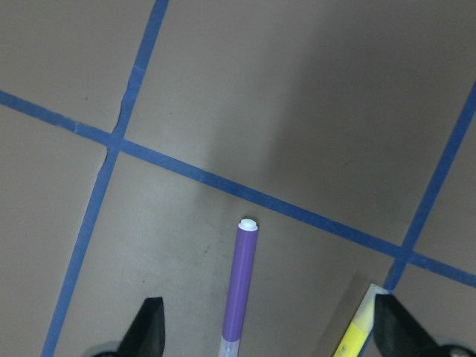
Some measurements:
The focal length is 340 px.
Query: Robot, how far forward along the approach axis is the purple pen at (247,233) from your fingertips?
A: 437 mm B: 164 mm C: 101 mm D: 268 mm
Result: C
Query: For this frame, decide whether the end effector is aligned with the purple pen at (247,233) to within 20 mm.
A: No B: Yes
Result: B
